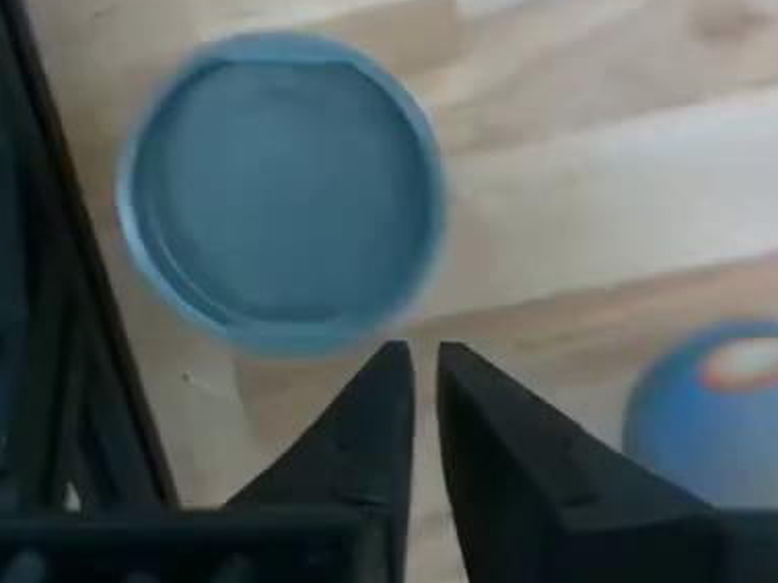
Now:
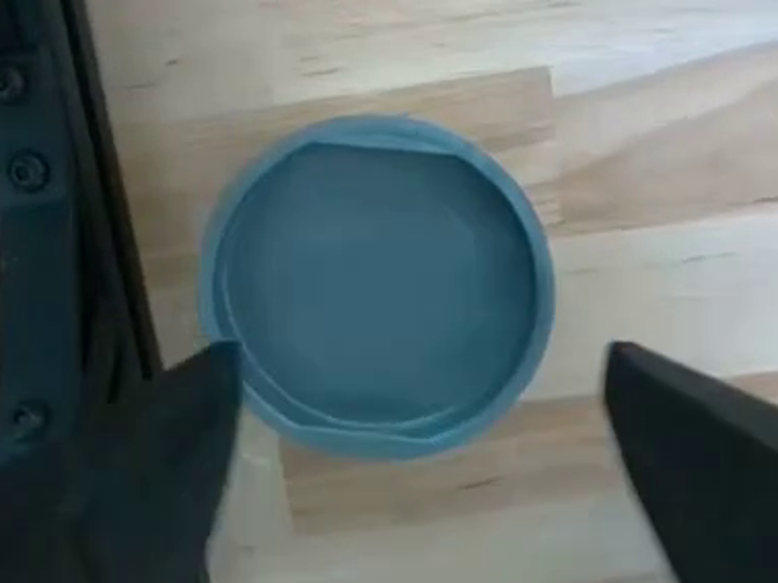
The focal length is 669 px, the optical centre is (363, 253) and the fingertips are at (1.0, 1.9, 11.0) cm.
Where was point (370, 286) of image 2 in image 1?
[279, 194]
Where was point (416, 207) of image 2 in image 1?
[314, 115]
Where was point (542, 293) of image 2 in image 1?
[434, 190]
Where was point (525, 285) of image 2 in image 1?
[418, 182]
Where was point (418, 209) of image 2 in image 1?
[316, 117]
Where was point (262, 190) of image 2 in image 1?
[171, 112]
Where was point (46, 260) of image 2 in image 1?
out of view
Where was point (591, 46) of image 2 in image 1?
out of view
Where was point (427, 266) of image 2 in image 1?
[328, 171]
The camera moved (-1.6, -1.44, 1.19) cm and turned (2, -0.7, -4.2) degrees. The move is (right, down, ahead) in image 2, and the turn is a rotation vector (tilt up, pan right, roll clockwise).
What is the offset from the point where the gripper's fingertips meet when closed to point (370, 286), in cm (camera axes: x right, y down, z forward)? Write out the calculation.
Same point in image 1: (279, 194)
Lens distortion: small
With the camera's turn undone = (279, 194) rotated by (-2, 0.7, 4.2) degrees = (291, 212)
Shift in x = 291 - 370 = -79 px
Pixels from centre = 291 - 363 = -72 px
Depth = (focal length × move right - pixels from centre × move ahead) / shift = (669 × (-1.6) - (-72) × 1.19) / (-79) = (-1070.4 - (-85.68)) / (-79) = -984.72 / (-79) = 12.5 cm
Right of the camera = (x - centre x) × depth / focal length = (370 - 363) × 12.5 / 669 = 0.1 cm
Down from the camera = (y - centre y) × depth / focal length = (286 - 253) × 12.5 / 669 = 0.6 cm
From the fingertips = (right, down, depth) - fingertips = (0.1, 0.6, 12.5) - (1.0, 1.9, 11.0) = (-0.9, -1.3, 1.5) cm
Would closing now pinch that exact spot? no
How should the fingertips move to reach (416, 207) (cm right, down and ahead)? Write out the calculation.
Same point in image 1: (314, 115)
Lens distortion: small
With the camera's turn undone = (314, 115) rotated by (-2, 0.7, 4.2) degrees = (332, 136)
Shift in x = 332 - 416 = -84 px
Pixels from centre = 332 - 363 = -31 px
Depth = (focal length × move right - pixels from centre × move ahead) / shift = (669 × (-1.6) - (-31) × 1.19) / (-84) = (-1070.4 - (-36.89)) / (-84) = -1033.51 / (-84) = 12.3 cm
Right of the camera = (x - centre x) × depth / focal length = (416 - 363) × 12.3 / 669 = 1.0 cm
Down from the camera = (y - centre y) × depth / focal length = (207 - 253) × 12.3 / 669 = -0.8 cm
From the fingertips = (right, down, depth) - fingertips = (1.0, -0.8, 12.3) - (1.0, 1.9, 11.0) = (0.0, -2.7, 1.3) cm
Would closing now pinch that exact spot? no
